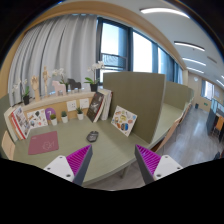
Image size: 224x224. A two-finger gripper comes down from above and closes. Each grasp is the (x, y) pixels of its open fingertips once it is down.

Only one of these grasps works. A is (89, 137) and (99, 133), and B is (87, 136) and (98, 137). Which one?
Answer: B

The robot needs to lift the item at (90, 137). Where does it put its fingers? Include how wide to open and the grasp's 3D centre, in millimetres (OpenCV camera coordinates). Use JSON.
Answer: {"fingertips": [[85, 139], [99, 135]], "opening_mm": 90, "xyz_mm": [-123, 162, 526]}

